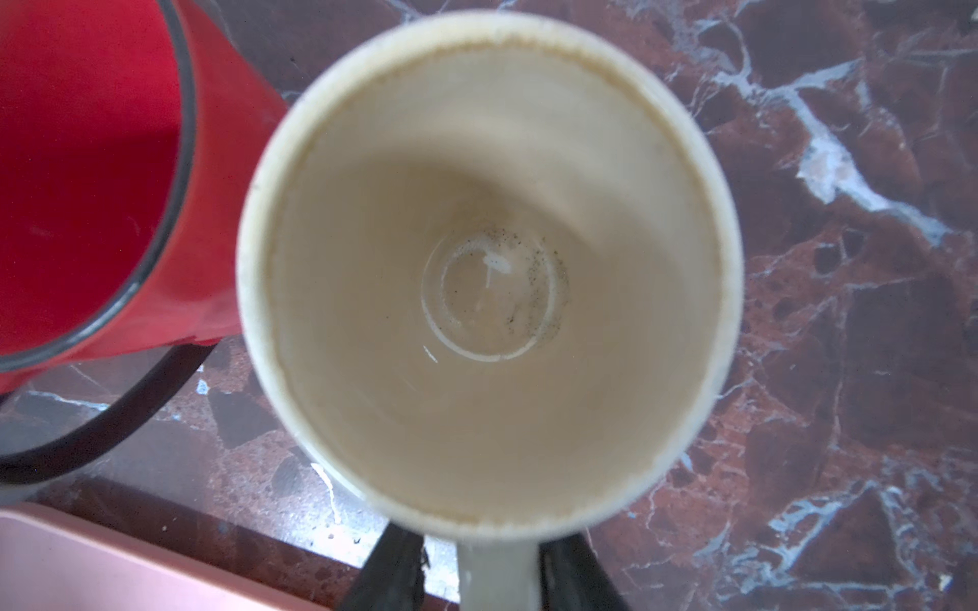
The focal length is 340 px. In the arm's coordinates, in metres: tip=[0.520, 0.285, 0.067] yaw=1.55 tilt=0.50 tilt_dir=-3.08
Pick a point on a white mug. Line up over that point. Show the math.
White mug: pixel (490, 259)
Going straight down, the gripper lands at: (479, 503)
Error right in the image ≈ 0.003 m
Error up in the image ≈ 0.070 m
Image right, in the arm's axes = (cos(yaw), sin(yaw)) = (cos(1.55), sin(1.55)) = (0.021, 1.000)
Image up, in the arm's axes = (-sin(yaw), cos(yaw)) = (-1.000, 0.021)
Move = error right * image right + error up * image up = 0.003 * (0.021, 1.000) + 0.070 * (-1.000, 0.021) = (-0.070, 0.004) m
Goal = tip + move = (0.520, 0.285) + (-0.070, 0.004) = (0.450, 0.289) m
Distance to move = sqrt((-0.070)^2 + 0.004^2) = 0.070 m
Lined up already (within 0.02 m)? 0.070 >= 0.02, so no
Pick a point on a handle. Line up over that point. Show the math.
Handle: pixel (73, 450)
Going straight down, the gripper lands at: (479, 503)
Error right in the image ≈ -0.114 m
Error up in the image ≈ 0.013 m
Image right, in the arm's axes = (cos(yaw), sin(yaw)) = (cos(1.55), sin(1.55)) = (0.021, 1.000)
Image up, in the arm's axes = (-sin(yaw), cos(yaw)) = (-1.000, 0.021)
Move = error right * image right + error up * image up = -0.114 * (0.021, 1.000) + 0.013 * (-1.000, 0.021) = (-0.015, -0.114) m
Goal = tip + move = (0.520, 0.285) + (-0.015, -0.114) = (0.505, 0.171) m
Distance to move = sqrt((-0.015)^2 + (-0.114)^2) = 0.115 m
Lined up already (within 0.02 m)? 0.115 >= 0.02, so no
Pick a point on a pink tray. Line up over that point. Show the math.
Pink tray: pixel (73, 565)
Going straight down, the gripper lands at: (479, 503)
Error right in the image ≈ -0.182 m
Error up in the image ≈ -0.055 m
Image right, in the arm's axes = (cos(yaw), sin(yaw)) = (cos(1.55), sin(1.55)) = (0.021, 1.000)
Image up, in the arm's axes = (-sin(yaw), cos(yaw)) = (-1.000, 0.021)
Move = error right * image right + error up * image up = -0.182 * (0.021, 1.000) + (-0.055) * (-1.000, 0.021) = (0.051, -0.183) m
Goal = tip + move = (0.520, 0.285) + (0.051, -0.183) = (0.571, 0.102) m
Distance to move = sqrt(0.051^2 + (-0.183)^2) = 0.190 m
Lined up already (within 0.02 m)? 0.190 >= 0.02, so no
